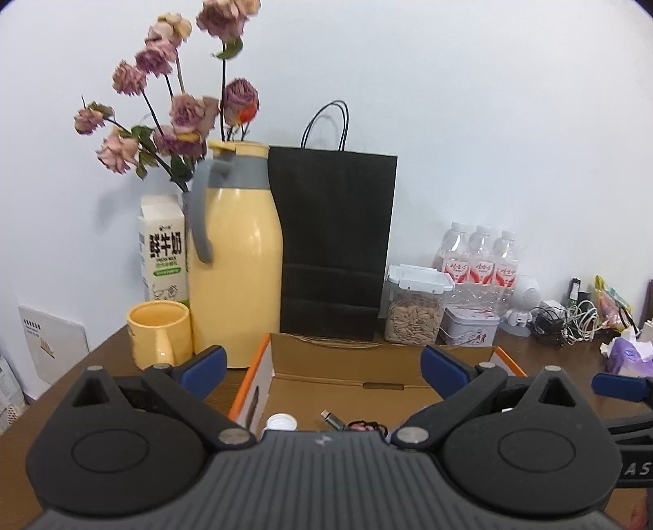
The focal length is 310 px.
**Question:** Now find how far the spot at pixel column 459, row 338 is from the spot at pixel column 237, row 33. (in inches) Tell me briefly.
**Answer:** Around 24.1 in, point to point.

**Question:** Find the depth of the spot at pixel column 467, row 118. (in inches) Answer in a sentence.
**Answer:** I'd estimate 21.6 in.

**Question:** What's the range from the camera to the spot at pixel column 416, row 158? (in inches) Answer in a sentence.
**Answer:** It's 22.8 in away.

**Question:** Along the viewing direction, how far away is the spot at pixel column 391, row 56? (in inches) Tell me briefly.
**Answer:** Roughly 20.5 in from the viewpoint.

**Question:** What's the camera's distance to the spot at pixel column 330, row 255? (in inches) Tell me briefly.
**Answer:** About 20.5 in.

